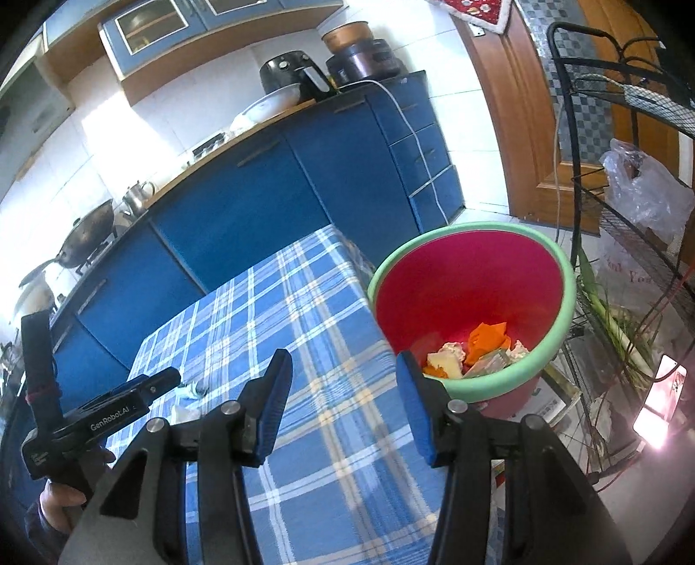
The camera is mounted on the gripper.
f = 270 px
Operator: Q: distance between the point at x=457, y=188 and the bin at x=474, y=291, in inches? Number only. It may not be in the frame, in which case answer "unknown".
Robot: 42.3
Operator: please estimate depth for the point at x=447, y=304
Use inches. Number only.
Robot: 16.8
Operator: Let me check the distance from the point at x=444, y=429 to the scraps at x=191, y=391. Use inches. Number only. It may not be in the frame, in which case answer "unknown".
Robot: 12.7
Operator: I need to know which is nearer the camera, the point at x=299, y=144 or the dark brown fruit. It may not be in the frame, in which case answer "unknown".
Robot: unknown
